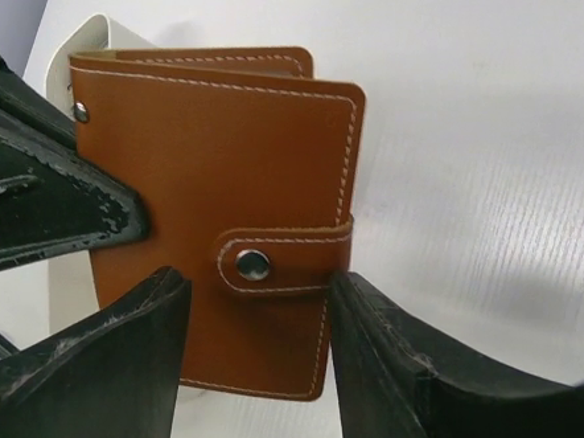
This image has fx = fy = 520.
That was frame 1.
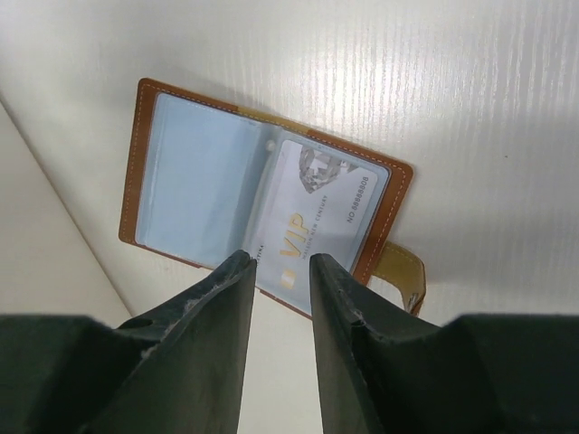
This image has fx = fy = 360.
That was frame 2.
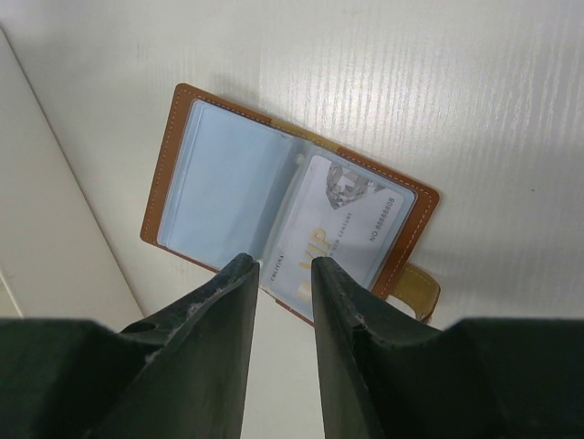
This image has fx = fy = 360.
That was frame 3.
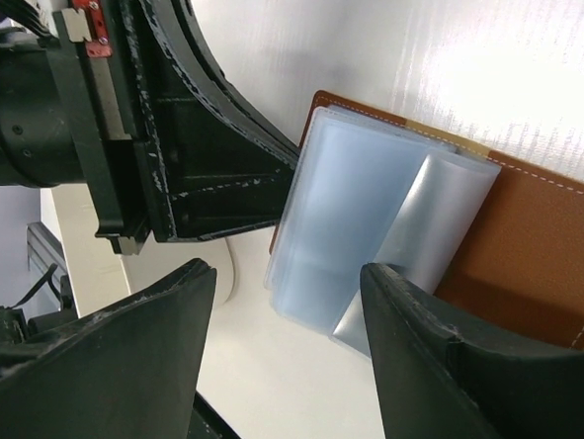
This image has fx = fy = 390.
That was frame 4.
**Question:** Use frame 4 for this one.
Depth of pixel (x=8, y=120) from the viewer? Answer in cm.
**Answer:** approximately 15.0 centimetres

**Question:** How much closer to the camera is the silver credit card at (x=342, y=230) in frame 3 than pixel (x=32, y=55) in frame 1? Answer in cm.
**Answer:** 50.4 centimetres

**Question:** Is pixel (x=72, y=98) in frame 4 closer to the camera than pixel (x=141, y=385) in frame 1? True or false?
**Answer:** false

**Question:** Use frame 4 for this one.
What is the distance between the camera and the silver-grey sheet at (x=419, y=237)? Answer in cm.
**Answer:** approximately 14.6 centimetres

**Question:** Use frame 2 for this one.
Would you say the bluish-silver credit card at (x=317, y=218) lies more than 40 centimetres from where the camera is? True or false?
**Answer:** false

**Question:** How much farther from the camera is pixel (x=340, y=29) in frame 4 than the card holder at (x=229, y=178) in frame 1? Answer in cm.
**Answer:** 5.3 centimetres

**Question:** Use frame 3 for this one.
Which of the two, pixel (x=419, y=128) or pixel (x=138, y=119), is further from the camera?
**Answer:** pixel (x=138, y=119)

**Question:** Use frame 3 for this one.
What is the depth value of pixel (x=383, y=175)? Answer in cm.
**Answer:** approximately 18.5 centimetres

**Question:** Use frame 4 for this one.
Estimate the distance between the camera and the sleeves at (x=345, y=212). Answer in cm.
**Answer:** approximately 15.9 centimetres

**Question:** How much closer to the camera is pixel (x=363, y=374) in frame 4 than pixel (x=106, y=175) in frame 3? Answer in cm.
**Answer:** 6.5 centimetres

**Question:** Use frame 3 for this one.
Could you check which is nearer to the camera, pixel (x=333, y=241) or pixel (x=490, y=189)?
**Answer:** pixel (x=490, y=189)

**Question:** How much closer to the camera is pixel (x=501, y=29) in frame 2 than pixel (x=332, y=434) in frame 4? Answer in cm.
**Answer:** 8.3 centimetres

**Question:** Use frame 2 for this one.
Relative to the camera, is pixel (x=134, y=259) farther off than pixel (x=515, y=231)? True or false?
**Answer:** true

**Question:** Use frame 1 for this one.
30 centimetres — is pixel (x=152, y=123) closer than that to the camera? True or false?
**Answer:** true

